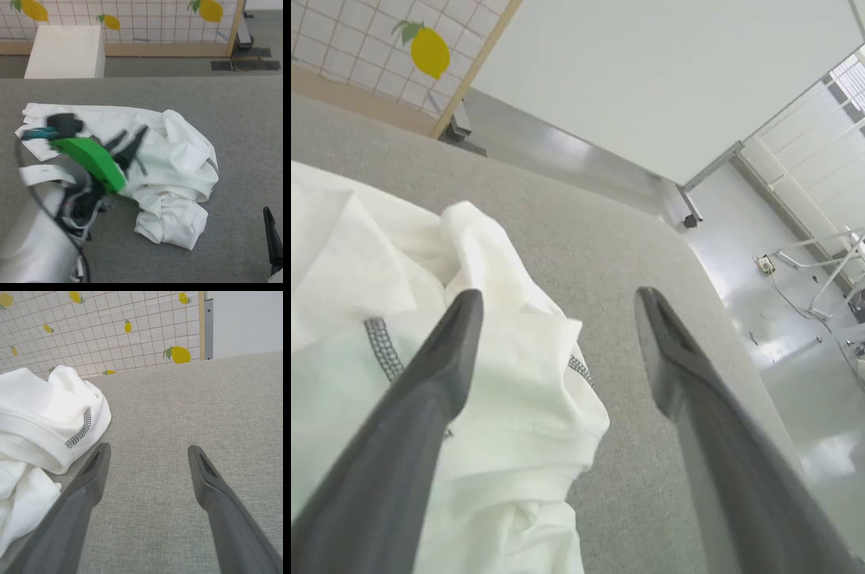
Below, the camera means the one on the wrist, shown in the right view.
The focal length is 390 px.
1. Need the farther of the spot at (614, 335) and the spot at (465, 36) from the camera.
That would be the spot at (465, 36).
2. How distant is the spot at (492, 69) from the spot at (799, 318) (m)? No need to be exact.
The distance is about 1.97 meters.
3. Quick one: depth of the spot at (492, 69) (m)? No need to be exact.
0.97 meters.
